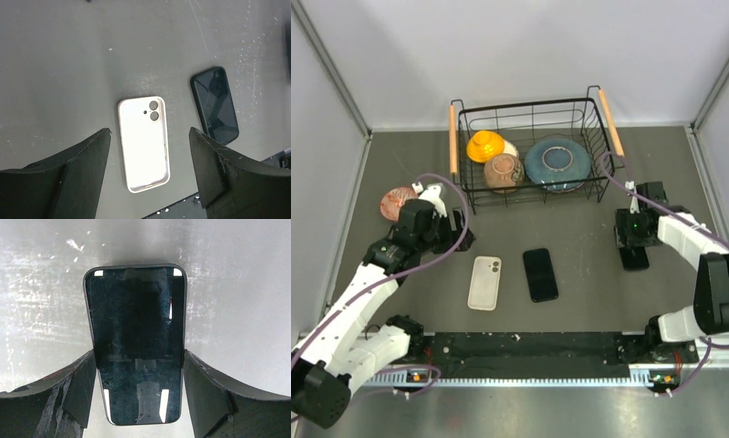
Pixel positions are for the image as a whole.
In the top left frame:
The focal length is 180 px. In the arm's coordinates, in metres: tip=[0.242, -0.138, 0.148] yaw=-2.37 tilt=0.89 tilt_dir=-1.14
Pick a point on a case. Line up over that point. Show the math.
Case: pixel (143, 141)
Spot straight below the gripper: (116, 118)
Gap right in the image ≈ 0.044 m
Gap up in the image ≈ -0.039 m
Image right, in the arm's axes = (cos(yaw), sin(yaw)) = (cos(-2.37), sin(-2.37)) = (-0.717, -0.697)
Image up, in the arm's axes = (-sin(yaw), cos(yaw)) = (0.697, -0.717)
Move = gap right × image right + gap up × image up = 0.044 × (-0.717, -0.697) + (-0.039) × (0.697, -0.717) = (-0.059, -0.003) m
New position = tip + move = (0.242, -0.138) + (-0.059, -0.003) = (0.183, -0.141) m
Distance to move = √((-0.059)² + (-0.003)²) = 0.059 m
Lined up to begin with (within 0.02 m)? 0.059 ≥ 0.02, so no
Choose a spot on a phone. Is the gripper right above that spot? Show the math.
Phone: pixel (214, 105)
Spot straight below the gripper: (116, 118)
Gap right in the image ≈ 0.180 m
Gap up in the image ≈ 0.019 m
Image right, in the arm's axes = (cos(yaw), sin(yaw)) = (cos(-2.37), sin(-2.37)) = (-0.717, -0.697)
Image up, in the arm's axes = (-sin(yaw), cos(yaw)) = (0.697, -0.717)
Move = gap right × image right + gap up × image up = 0.180 × (-0.717, -0.697) + 0.019 × (0.697, -0.717) = (-0.116, -0.139) m
New position = tip + move = (0.242, -0.138) + (-0.116, -0.139) = (0.126, -0.277) m
Distance to move = √((-0.116)² + (-0.139)²) = 0.181 m
Lined up (within 0.02 m)? 0.181 ≥ 0.02, so no
